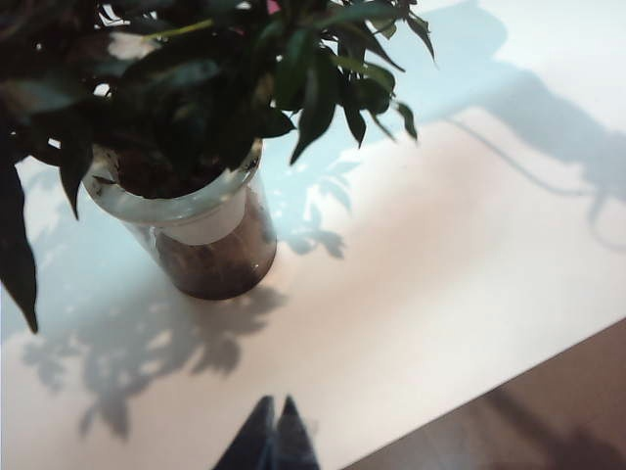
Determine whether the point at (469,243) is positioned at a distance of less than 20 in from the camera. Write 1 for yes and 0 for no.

1

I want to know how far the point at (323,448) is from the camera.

12.4 in

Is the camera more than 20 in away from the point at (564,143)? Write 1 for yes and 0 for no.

0

